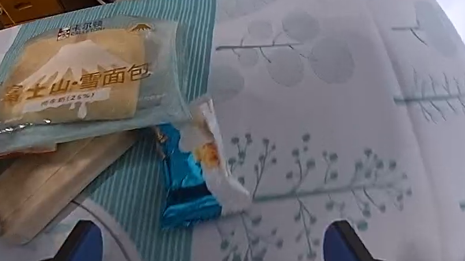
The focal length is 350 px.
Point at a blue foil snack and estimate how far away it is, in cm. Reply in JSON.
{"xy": [200, 185], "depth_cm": 19.0}
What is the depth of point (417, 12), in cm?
26.5
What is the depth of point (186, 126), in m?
0.207
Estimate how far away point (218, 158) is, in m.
0.197
